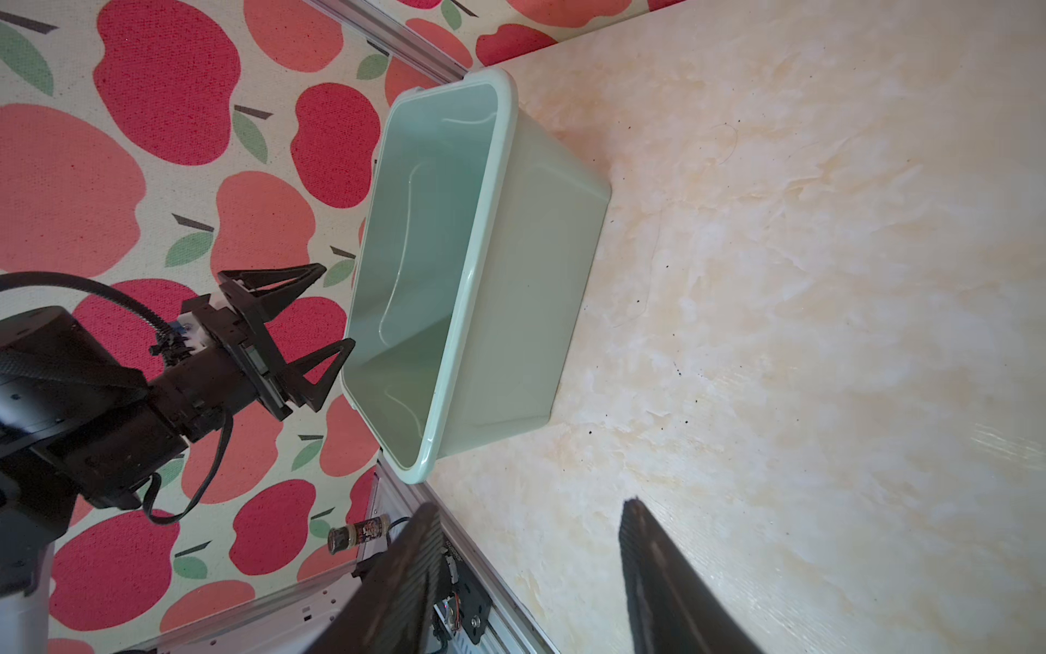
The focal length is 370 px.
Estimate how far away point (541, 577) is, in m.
0.462
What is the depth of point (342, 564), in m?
0.825
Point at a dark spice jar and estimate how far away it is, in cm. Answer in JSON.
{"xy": [360, 534], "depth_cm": 70.0}
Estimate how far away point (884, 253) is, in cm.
26.6
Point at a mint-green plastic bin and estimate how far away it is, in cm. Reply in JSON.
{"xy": [526, 284], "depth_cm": 36.6}
